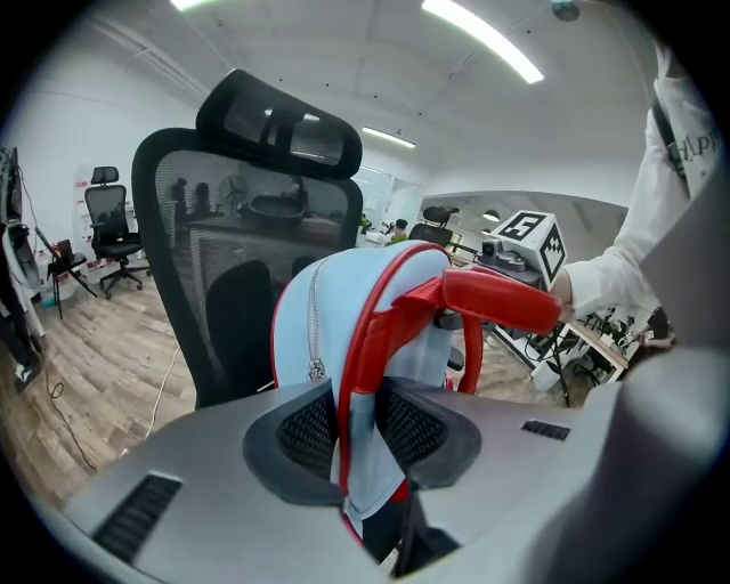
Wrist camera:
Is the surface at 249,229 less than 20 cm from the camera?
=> No
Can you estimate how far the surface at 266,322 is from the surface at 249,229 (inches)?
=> 7.6
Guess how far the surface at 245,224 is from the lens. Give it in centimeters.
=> 27.9
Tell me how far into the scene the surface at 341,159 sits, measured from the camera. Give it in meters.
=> 0.359
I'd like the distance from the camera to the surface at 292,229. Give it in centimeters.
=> 36.1
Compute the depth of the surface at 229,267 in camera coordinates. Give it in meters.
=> 0.267
